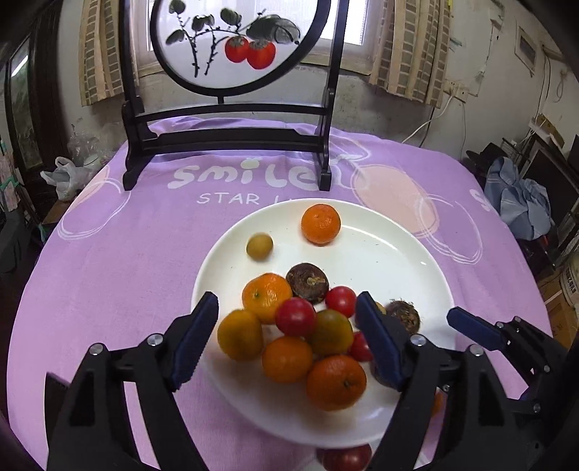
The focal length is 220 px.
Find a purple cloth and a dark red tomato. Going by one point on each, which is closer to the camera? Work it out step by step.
Purple cloth: at (115, 274), depth ≈ 20.4 cm
Dark red tomato: at (296, 314), depth ≈ 14.8 cm
Depths: 14.8 < 20.4
Closer: dark red tomato
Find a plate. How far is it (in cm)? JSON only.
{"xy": [375, 255], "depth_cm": 24.9}
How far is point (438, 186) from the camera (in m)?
0.36
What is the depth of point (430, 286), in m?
0.21
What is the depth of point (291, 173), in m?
0.35
